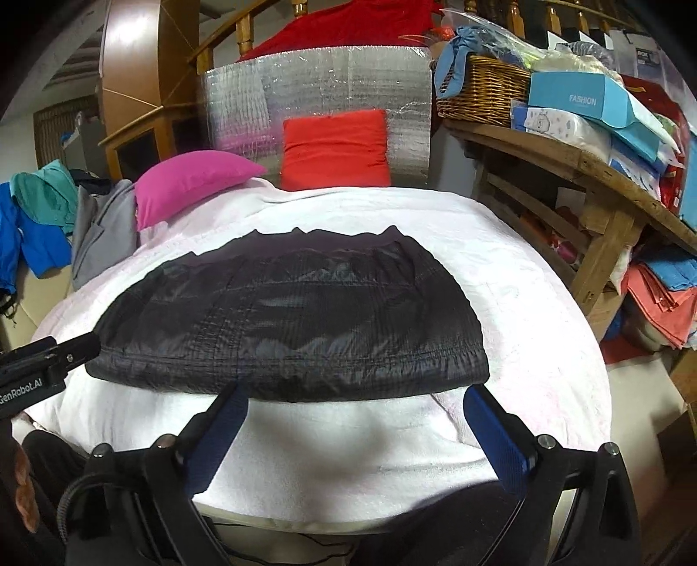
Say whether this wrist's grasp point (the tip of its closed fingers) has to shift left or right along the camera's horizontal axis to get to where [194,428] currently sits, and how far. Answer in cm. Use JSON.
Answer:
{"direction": "left", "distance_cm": 5.4}

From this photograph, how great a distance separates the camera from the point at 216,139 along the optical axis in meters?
0.923

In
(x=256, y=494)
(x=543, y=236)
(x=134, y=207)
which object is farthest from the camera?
(x=543, y=236)

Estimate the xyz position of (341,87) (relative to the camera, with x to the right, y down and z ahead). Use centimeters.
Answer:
(-4.6, -86.5, 80.0)

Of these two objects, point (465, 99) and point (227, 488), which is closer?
point (227, 488)

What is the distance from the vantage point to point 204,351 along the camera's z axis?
0.223 metres

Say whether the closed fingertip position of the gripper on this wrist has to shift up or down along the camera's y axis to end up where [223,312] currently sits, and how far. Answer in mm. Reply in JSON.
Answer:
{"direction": "up", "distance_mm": 30}

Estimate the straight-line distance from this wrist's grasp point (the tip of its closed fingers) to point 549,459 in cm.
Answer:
9.5

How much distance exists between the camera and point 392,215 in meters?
0.598

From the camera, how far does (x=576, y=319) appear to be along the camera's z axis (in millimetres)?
328

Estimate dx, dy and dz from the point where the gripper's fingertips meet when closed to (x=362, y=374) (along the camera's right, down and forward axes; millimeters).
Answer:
(7, 22, 93)

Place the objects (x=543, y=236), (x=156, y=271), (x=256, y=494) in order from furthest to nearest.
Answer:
(x=543, y=236)
(x=156, y=271)
(x=256, y=494)

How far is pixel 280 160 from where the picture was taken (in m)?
1.027

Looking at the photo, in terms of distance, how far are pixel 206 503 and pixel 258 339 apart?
178 millimetres

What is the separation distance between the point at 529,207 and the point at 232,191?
0.953 meters

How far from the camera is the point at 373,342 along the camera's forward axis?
9.32 inches

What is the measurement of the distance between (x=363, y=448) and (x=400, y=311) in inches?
5.36

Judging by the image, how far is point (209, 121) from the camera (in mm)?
856

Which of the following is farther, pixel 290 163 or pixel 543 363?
pixel 290 163

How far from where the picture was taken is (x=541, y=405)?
0.761 feet

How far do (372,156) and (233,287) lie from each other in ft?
2.595

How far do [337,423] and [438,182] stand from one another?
115.8 centimetres

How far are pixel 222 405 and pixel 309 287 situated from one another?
0.691 ft

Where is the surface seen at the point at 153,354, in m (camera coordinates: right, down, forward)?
(-0.211, 0.051, 0.223)

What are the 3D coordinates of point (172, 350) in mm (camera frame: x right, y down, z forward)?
(-183, 45, 224)

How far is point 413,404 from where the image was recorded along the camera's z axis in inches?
9.79

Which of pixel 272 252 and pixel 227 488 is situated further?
pixel 272 252
